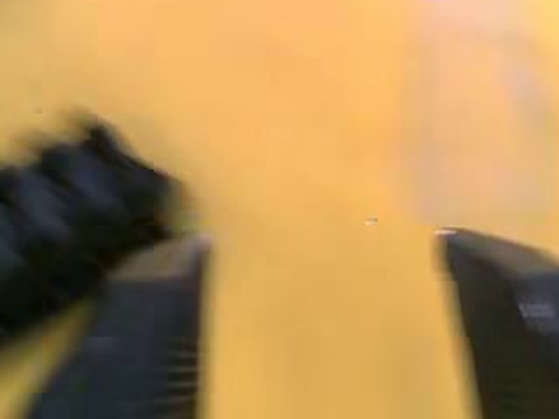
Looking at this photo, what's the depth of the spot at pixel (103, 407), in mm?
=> That's 61 millimeters.
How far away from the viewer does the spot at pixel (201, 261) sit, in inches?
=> Approximately 3.7 inches.
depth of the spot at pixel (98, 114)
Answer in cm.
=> 24.3 centimeters, roughly.
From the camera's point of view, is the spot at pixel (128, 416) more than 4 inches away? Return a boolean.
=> false
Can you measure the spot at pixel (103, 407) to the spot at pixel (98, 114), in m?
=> 0.195 meters
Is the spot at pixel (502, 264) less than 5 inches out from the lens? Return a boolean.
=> true
